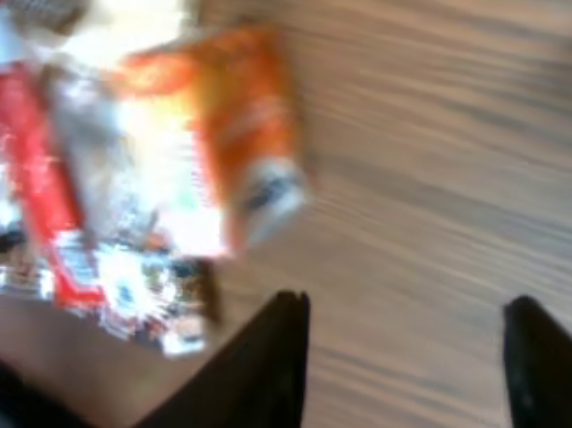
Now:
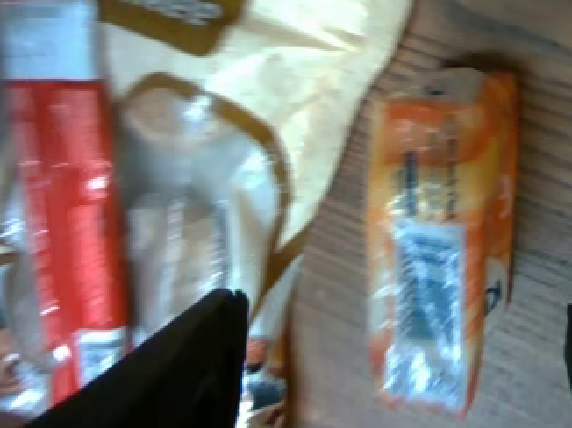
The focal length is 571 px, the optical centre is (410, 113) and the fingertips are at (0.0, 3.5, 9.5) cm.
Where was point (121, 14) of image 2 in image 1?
[28, 14]
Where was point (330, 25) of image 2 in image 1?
[153, 4]
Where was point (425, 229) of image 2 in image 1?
[178, 139]
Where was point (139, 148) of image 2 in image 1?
[64, 108]
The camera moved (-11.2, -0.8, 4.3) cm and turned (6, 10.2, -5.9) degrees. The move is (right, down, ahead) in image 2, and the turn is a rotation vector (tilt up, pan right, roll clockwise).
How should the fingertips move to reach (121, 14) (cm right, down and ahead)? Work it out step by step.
In image 1: (28, 14)
Lens distortion: small
Corrected for the turn = (28, 14) rotated by (-6, -10.2, 5.9) degrees = (-120, 15)
Shift in x = -120 - 121 = -241 px
Pixels from centre = -120 - 410 = -530 px
Depth = (focal length * move right - pixels from centre * move ahead) / shift = (571 * (-11.2) - (-530) * 4.3) / (-241) = (-6395.2 - (-2279)) / (-241) = -4116.2 / (-241) = 17.1 cm
Right of the camera = (x - centre x) * depth / focal length = (121 - 410) * 17.1 / 571 = -8.7 cm
Down from the camera = (y - centre y) * depth / focal length = (14 - 113) * 17.1 / 571 = -3.0 cm
From the fingertips = (right, down, depth) - fingertips = (-8.7, -3.0, 17.1) - (0.0, 3.5, 9.5) = (-8.7, -6.5, 7.6) cm
Between the fingers? no
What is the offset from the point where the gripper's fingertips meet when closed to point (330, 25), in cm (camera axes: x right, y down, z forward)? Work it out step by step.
In image 1: (153, 4)
Lens distortion: small
Corrected for the turn = (153, 4) rotated by (-6, -10.2, 5.9) degrees = (36, 24)
Shift in x = 36 - 330 = -294 px
Pixels from centre = 36 - 410 = -374 px
Depth = (focal length * move right - pixels from centre * move ahead) / shift = (571 * (-11.2) - (-374) * 4.3) / (-294) = (-6395.2 - (-1608.2)) / (-294) = -4787 / (-294) = 16.3 cm
Right of the camera = (x - centre x) * depth / focal length = (330 - 410) * 16.3 / 571 = -2.3 cm
Down from the camera = (y - centre y) * depth / focal length = (25 - 113) * 16.3 / 571 = -2.5 cm
From the fingertips = (right, down, depth) - fingertips = (-2.3, -2.5, 16.3) - (0.0, 3.5, 9.5) = (-2.3, -6.0, 6.8) cm
Between the fingers? no
